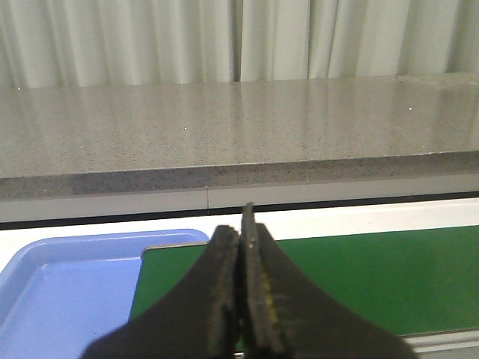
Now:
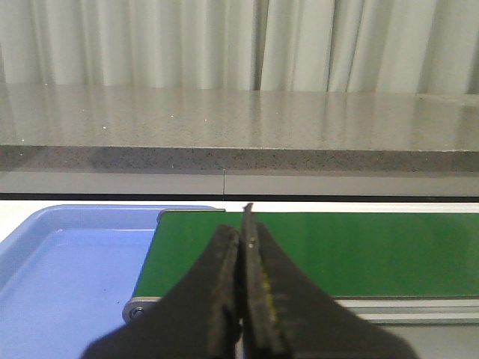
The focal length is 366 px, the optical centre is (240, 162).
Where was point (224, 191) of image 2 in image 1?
[207, 206]
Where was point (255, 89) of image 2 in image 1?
[235, 80]
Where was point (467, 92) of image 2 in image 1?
[446, 70]
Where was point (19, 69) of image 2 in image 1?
out of view
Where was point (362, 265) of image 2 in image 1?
[340, 303]
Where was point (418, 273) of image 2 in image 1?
[392, 308]
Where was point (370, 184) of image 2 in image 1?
[350, 189]
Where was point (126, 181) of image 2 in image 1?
[109, 204]
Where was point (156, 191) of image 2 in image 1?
[140, 211]
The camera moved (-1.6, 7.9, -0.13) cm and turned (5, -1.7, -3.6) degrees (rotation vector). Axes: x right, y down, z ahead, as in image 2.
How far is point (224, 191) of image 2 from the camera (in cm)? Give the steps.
Same point in image 1: (207, 206)
Lens distortion: small
Without the rotation = (207, 206) rotated by (-5, 1.7, 3.6) degrees = (214, 237)
Disparity in y = 237 - 191 = 46 px
Pixels from centre = 237 - 162 = 75 px
Depth = (focal length * move down - pixels from centre * move ahead) / disparity = (366 * 7.9 - 75 * (-0.13)) / 46 = (2891.4 - (-9.75)) / 46 = 2901.15 / 46 = 63.1 cm
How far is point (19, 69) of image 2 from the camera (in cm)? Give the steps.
Same point in image 1: out of view, so can't triangulate
Estimated depth ~ 114.6 cm
